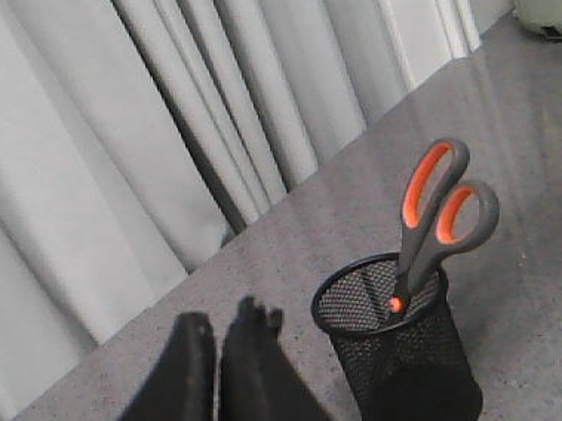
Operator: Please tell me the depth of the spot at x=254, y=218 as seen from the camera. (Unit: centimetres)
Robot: 90 cm
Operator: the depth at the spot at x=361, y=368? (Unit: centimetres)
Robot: 47 cm
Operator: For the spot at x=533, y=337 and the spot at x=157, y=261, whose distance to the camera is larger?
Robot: The spot at x=157, y=261
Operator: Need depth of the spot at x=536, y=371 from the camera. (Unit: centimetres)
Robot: 52 cm
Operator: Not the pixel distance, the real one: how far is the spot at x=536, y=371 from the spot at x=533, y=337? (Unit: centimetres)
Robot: 4 cm
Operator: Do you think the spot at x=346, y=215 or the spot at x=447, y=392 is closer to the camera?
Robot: The spot at x=447, y=392
